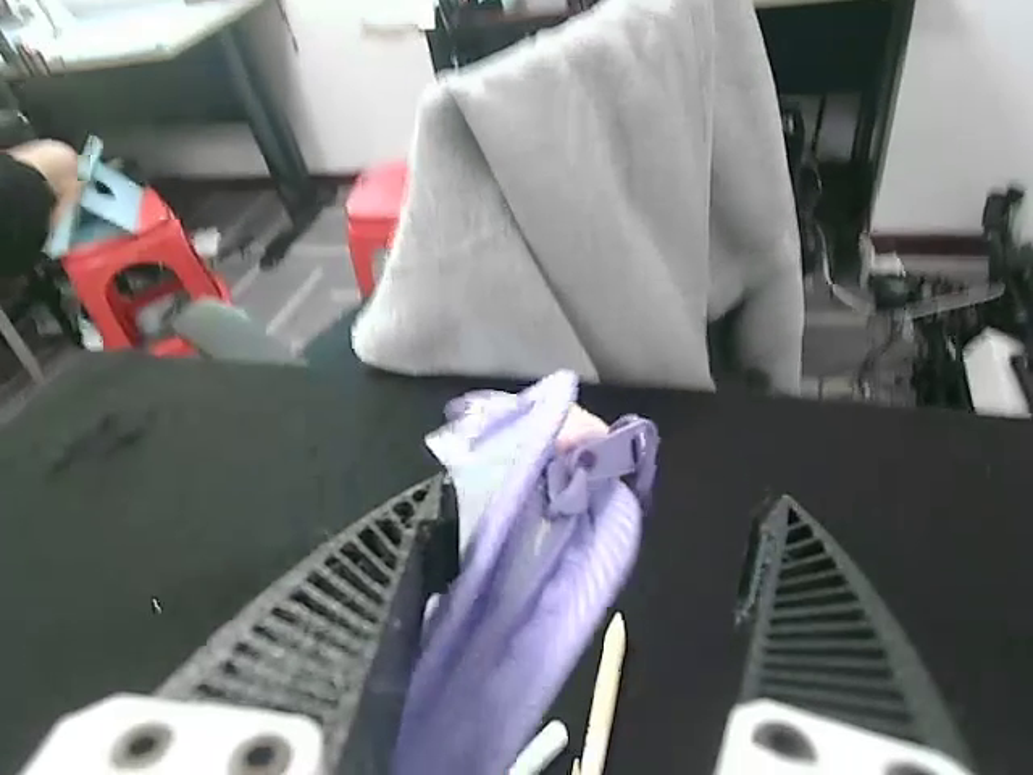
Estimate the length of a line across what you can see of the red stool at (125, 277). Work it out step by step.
True size ~ 25.2 cm
Edges: (81, 302), (191, 242)
Apparent size = sqrt((191 - 81)**2 + (302 - 242)**2) = 125 px
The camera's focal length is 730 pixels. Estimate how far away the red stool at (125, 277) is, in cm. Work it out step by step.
Depth = focal length * true size / apparent size = 730 * 25.2 / 125 = 147.2 cm
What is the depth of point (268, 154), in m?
2.354
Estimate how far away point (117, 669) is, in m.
0.485
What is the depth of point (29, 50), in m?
1.832
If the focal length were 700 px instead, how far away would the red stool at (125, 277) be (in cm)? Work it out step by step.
Depth = focal length * true size / apparent size = 700 * 25.2 / 125 = 141.1 cm
